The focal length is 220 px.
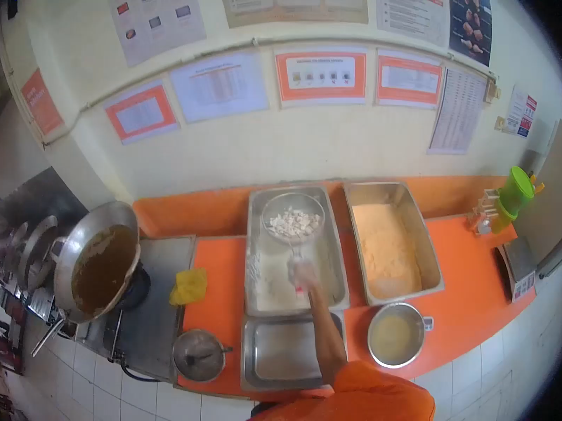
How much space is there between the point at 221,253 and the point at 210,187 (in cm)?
30.2

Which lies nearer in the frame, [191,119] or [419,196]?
[191,119]

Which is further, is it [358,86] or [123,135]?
[123,135]

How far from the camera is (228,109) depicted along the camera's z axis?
25.94 inches

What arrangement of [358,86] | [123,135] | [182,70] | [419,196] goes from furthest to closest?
[419,196] > [123,135] > [358,86] > [182,70]

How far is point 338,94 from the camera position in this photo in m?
0.625

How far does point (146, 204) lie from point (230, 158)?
529 millimetres

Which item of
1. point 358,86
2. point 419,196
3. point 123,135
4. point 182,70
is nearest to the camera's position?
point 182,70

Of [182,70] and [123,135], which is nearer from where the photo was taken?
[182,70]

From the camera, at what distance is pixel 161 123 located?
0.666 meters

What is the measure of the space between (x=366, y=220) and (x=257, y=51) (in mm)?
772

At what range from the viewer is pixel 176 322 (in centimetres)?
68.7

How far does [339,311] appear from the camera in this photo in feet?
2.006

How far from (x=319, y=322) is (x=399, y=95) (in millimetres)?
767

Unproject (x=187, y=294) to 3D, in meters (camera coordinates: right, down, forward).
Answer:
(-0.365, 0.338, 0.756)

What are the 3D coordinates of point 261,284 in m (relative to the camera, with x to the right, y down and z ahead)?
(-0.069, 0.282, 0.782)

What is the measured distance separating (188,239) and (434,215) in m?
1.212

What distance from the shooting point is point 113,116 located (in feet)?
1.928

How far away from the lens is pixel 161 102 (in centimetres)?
60.2

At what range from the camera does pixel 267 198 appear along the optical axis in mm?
875

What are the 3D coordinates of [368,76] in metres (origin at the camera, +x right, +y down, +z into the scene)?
(0.298, -0.433, 0.564)

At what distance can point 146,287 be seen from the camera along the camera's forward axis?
76.4 centimetres

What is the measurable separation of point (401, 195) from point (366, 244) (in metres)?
0.300
